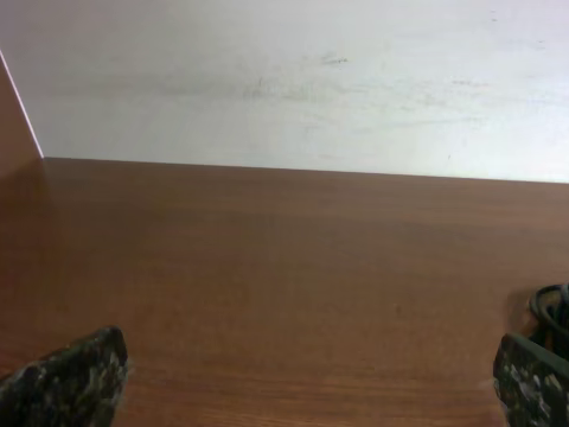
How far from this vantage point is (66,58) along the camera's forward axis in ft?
2.075

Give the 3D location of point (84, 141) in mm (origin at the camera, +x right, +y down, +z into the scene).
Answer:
(-347, -126, 702)

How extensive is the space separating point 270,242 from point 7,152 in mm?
508

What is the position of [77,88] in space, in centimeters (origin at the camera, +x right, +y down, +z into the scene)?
(-33.5, -20.4, 65.4)

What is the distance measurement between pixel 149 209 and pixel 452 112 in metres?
0.455

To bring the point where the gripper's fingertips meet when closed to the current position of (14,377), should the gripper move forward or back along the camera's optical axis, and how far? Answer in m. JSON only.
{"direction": "back", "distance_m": 0.024}

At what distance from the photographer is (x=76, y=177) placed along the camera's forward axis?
647 mm

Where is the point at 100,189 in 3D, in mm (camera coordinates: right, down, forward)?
(-277, -37, 607)

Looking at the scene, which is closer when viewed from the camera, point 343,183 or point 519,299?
point 519,299

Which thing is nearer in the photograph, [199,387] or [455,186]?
[199,387]

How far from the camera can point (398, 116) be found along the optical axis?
571 mm

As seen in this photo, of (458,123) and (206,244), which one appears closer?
(206,244)

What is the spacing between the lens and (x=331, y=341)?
32.1 centimetres

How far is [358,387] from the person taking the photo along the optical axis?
0.281 meters

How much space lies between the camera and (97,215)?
535 millimetres

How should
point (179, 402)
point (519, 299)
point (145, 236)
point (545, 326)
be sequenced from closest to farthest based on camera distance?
point (179, 402) < point (545, 326) < point (519, 299) < point (145, 236)

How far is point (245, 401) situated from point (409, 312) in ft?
0.534

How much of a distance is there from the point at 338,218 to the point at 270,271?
13.3cm

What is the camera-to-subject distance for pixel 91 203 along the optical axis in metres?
0.564

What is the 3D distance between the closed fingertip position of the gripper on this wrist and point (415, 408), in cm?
21.5

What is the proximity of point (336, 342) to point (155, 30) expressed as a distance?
0.516 metres

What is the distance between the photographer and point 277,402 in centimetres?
27.6

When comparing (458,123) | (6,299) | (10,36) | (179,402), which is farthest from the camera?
(10,36)

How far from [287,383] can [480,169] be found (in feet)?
1.542

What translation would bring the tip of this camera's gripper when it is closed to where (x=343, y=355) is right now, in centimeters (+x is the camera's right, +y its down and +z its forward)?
(4.0, 8.1, 21.3)

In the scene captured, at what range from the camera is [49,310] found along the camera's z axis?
0.376 m

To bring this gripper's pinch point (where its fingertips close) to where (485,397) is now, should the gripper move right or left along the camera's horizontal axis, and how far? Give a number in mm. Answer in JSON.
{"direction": "right", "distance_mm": 138}
